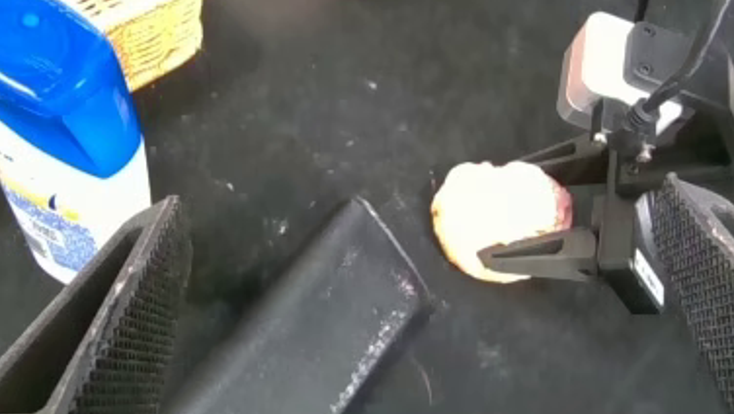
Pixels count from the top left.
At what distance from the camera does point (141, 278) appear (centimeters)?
9.6cm

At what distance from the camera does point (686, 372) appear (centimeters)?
39.1cm

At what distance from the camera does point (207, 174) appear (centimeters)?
34.4cm

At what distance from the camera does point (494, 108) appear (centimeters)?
43.0cm

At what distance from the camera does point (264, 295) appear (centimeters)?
29.7cm

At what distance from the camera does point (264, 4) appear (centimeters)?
40.3cm

